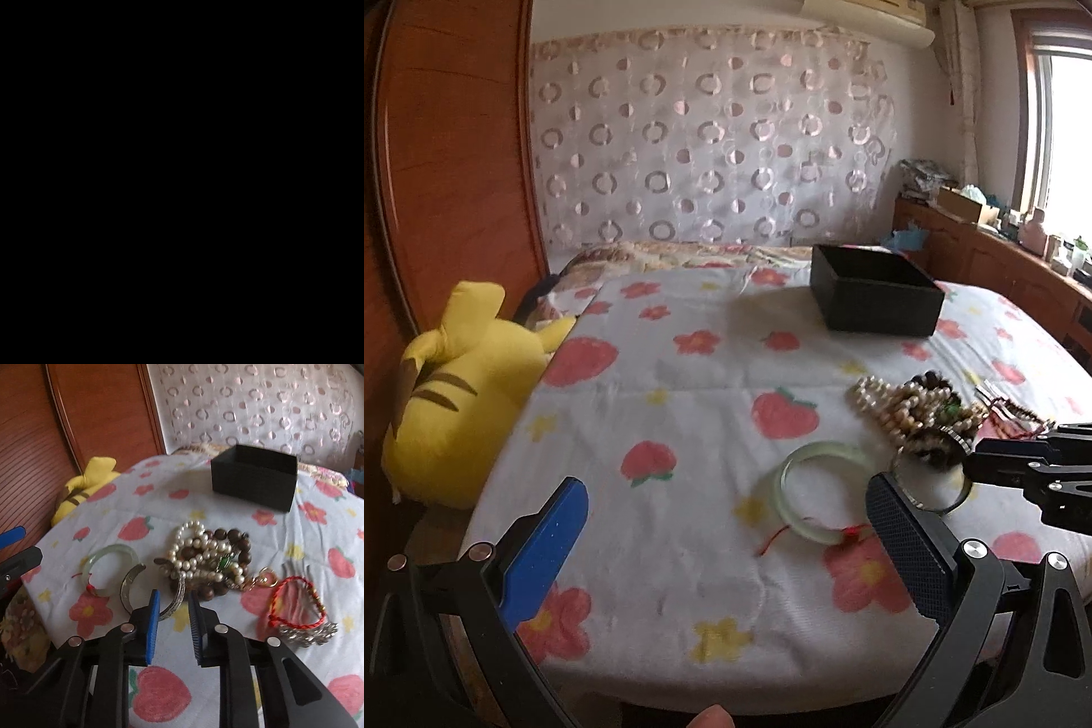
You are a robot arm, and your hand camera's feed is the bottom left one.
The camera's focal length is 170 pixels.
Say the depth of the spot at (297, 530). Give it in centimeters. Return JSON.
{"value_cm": 18.6}
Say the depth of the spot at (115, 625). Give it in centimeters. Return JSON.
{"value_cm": 13.7}
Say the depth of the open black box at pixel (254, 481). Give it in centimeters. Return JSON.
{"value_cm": 21.0}
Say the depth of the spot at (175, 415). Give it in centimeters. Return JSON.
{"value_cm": 171.3}
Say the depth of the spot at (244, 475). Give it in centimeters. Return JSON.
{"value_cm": 21.2}
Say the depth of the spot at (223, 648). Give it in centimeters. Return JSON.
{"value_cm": 6.6}
